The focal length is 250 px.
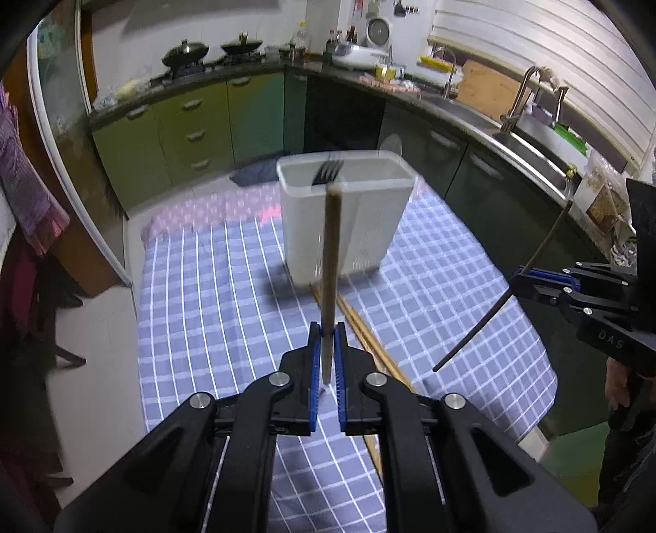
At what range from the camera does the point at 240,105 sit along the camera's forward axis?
51.88 inches

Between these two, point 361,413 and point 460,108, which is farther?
point 460,108

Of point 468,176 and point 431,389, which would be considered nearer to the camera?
point 431,389

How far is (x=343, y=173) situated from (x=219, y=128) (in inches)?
59.88

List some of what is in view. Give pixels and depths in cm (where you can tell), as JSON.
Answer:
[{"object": "white utensil holder", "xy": [361, 222], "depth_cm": 27.5}, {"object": "light chopstick", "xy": [330, 263]}, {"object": "checked tablecloth", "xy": [213, 295], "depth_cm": 32.3}, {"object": "dark chopstick", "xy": [489, 314]}, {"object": "dark fork", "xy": [327, 173], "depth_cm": 27.6}]

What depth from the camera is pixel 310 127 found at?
4.578 feet

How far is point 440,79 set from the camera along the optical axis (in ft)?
3.382

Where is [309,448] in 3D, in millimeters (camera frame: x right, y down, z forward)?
(-17, 193, 221)

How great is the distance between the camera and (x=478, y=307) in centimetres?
34.6

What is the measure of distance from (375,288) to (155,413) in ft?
1.119

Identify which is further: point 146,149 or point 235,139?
point 235,139

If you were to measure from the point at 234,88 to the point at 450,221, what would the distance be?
1.497 meters

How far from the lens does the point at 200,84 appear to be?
3.429ft

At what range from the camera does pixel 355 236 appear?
0.963ft

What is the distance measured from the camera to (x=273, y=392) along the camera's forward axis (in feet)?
0.236

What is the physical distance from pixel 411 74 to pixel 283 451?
1.779 m

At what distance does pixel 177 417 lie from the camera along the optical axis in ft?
0.184

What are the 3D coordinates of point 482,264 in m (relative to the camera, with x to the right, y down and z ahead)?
(0.290, -0.008, 0.402)
